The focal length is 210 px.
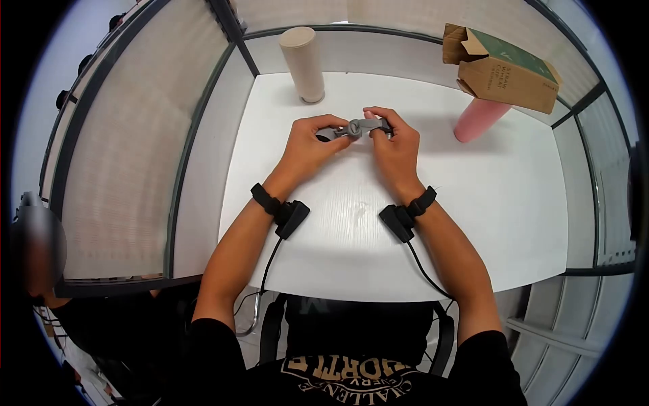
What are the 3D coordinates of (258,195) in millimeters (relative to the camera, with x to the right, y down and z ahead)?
(-115, 2, 326)

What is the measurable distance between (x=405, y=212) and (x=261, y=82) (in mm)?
425

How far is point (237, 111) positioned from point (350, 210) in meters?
0.339

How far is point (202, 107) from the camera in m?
0.280

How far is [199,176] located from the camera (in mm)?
367

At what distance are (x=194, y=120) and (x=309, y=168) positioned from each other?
21.1cm

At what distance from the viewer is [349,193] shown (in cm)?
37.4

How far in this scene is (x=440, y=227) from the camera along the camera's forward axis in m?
0.288

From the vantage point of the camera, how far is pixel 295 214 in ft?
1.114

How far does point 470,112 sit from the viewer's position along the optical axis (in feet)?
0.945

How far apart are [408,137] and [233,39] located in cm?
40.2

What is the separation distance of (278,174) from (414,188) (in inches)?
8.54

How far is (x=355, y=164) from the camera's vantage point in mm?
389

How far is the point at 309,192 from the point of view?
0.375 meters

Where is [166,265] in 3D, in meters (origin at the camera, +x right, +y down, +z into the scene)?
(-0.242, 0.106, 0.226)

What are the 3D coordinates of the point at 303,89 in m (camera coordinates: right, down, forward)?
(-0.049, -0.200, 0.360)

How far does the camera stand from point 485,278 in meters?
0.258
